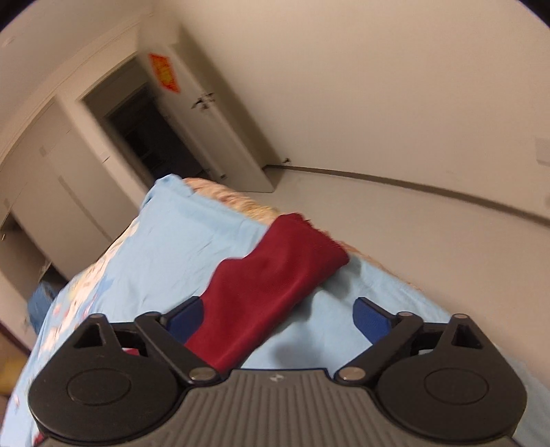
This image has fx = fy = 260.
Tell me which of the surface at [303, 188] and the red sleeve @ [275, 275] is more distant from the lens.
I'd go with the surface at [303, 188].

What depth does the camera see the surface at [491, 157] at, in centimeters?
Around 76 centimeters.

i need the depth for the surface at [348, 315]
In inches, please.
Close to 6 inches.

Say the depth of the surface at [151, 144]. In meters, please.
The depth is 3.59 meters.

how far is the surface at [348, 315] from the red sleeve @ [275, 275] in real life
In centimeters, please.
That's roughly 7 centimeters.

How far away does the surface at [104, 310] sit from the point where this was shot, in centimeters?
Roughly 52 centimeters.

